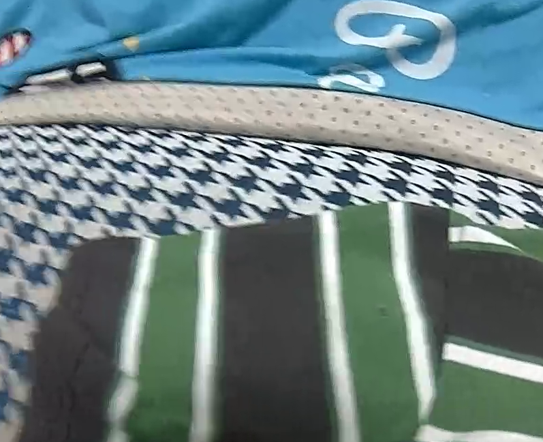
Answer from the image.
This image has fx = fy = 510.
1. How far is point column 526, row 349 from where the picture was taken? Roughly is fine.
Around 16 cm.
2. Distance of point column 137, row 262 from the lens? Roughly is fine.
Around 22 cm.
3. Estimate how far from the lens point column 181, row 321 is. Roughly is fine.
Around 19 cm.
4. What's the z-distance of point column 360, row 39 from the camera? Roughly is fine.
Around 30 cm.
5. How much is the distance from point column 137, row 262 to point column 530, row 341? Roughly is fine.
Around 16 cm.
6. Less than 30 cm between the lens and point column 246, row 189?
Yes.
